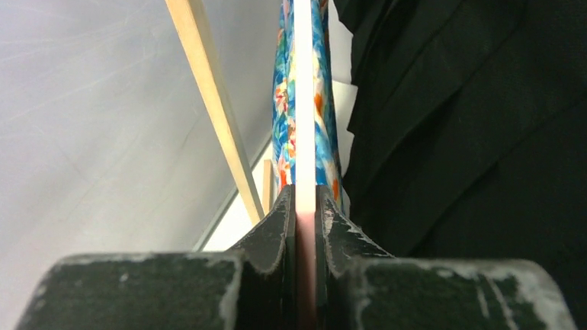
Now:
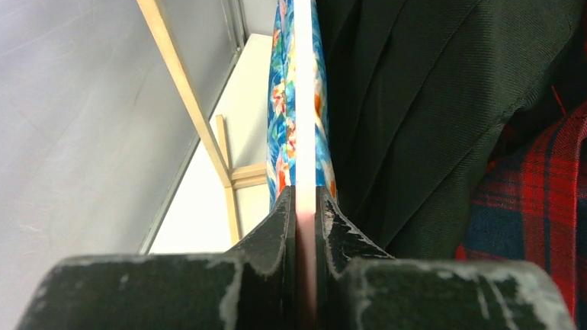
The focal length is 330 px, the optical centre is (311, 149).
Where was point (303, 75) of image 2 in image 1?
moved
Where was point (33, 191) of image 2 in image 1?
[63, 233]
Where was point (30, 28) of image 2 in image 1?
[90, 72]
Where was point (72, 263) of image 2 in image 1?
on the gripper
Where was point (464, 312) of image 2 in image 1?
on the gripper
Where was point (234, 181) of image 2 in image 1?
hidden
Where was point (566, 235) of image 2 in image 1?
out of view
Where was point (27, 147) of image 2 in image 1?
[64, 189]
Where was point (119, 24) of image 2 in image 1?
[181, 65]
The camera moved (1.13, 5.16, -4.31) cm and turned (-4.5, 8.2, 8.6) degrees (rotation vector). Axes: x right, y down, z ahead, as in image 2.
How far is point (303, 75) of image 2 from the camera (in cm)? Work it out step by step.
In image 1: it moved, so can't triangulate
Depth ≈ 12.0 cm
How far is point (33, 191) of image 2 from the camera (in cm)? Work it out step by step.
In image 1: (63, 233)
Lens distortion: small
With the camera's turn undone = (63, 233) rotated by (4.5, -8.2, -8.6) degrees = (3, 258)
Shift in y = 258 - 191 = 67 px
Pixels from centre = 258 - 149 = 109 px
Depth = (focal length · move down - pixels from centre · move ahead) / shift = (330 · 5.16 - 109 · (-4.31)) / 67 = (1702.8 - (-469.79)) / 67 = 2172.59 / 67 = 32.4 cm
